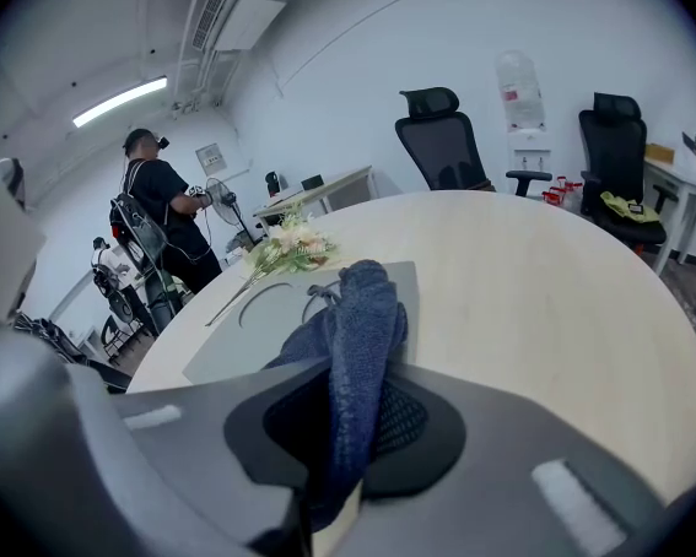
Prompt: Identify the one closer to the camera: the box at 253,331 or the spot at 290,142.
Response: box at 253,331

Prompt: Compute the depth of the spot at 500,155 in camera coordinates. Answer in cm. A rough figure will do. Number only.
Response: 100

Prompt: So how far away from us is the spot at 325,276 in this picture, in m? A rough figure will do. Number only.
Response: 0.23

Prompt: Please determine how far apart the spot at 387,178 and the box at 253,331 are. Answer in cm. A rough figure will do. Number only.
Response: 202

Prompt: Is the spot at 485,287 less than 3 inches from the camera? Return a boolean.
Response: false

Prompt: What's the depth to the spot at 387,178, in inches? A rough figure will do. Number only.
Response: 70

